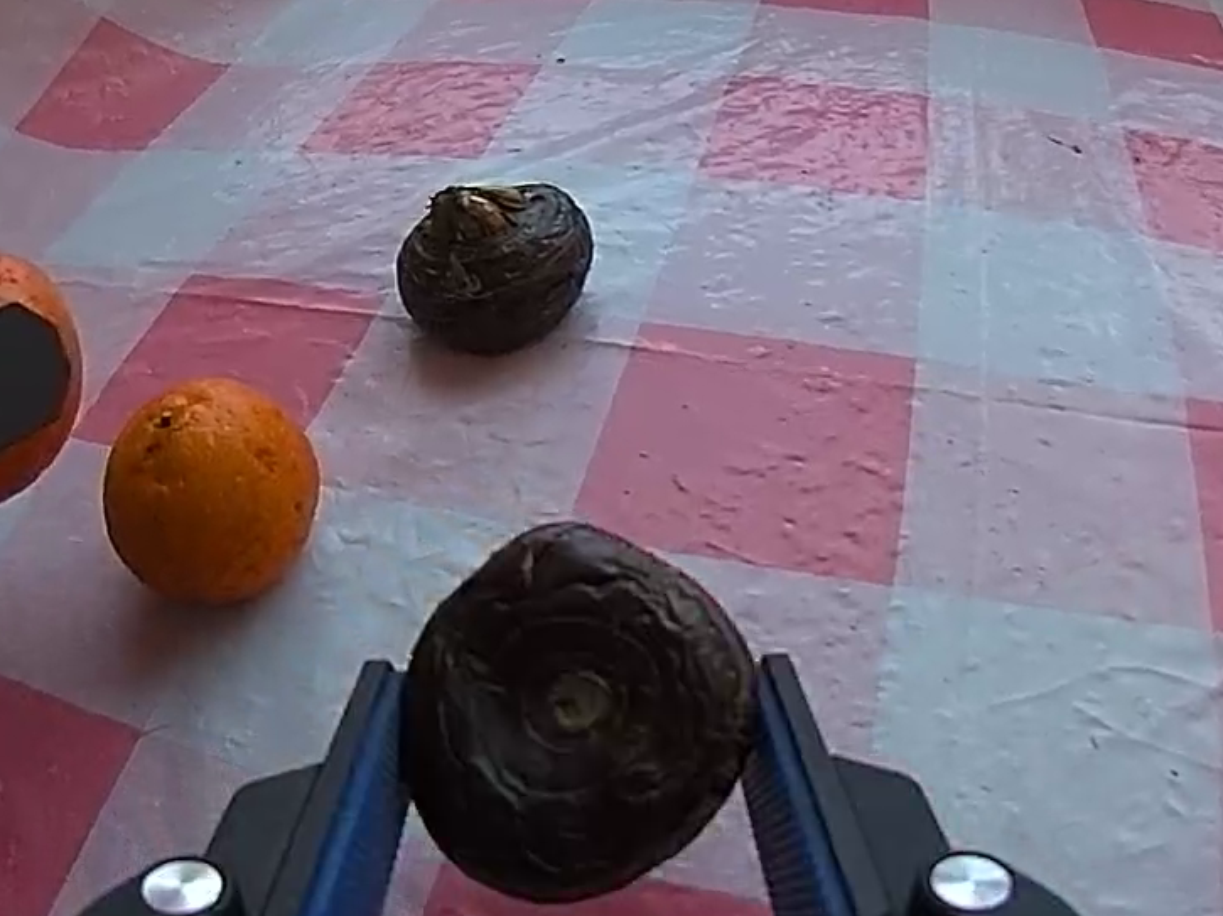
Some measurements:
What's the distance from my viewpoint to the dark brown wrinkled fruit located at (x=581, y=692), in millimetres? It's 108 mm away.
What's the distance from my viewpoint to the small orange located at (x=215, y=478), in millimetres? It's 156 mm away.
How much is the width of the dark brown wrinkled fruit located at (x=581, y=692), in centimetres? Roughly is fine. About 4 cm across.
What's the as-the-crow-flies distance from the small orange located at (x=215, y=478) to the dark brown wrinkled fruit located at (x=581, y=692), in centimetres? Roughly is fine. Looks like 8 cm.
